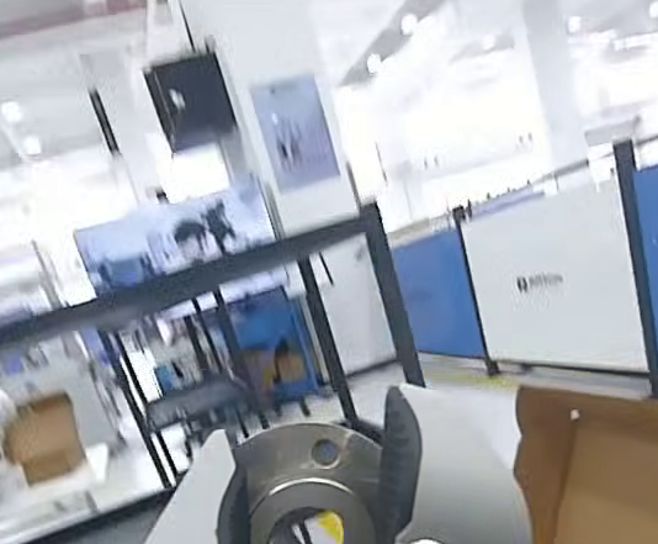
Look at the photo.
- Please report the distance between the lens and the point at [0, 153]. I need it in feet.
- 18.3 ft
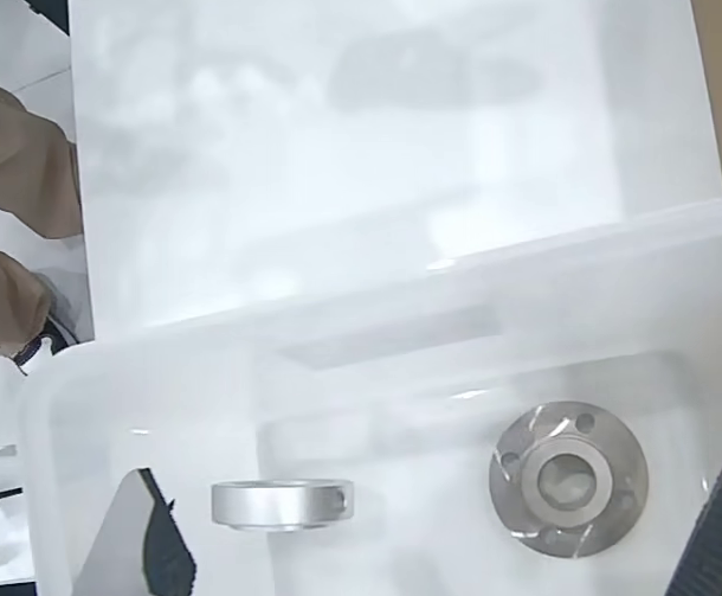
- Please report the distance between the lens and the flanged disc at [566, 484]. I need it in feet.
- 0.6 ft
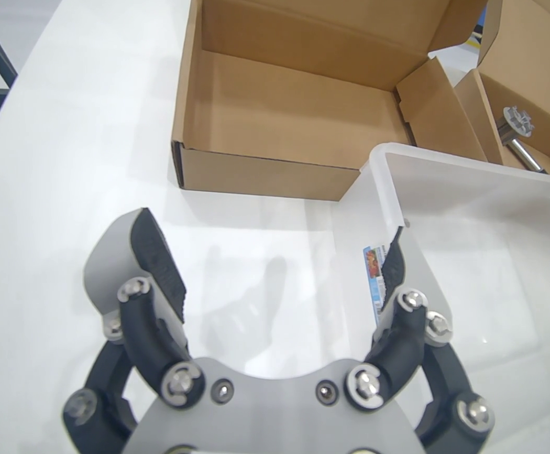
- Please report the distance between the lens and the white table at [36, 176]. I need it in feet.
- 0.6 ft
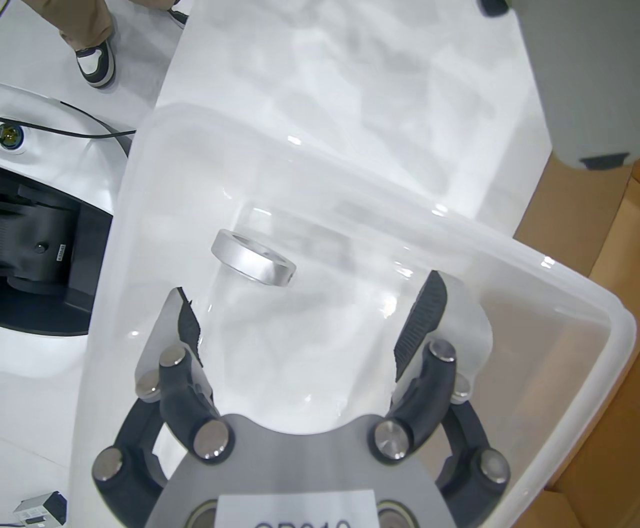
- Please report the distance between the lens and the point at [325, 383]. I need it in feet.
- 0.6 ft
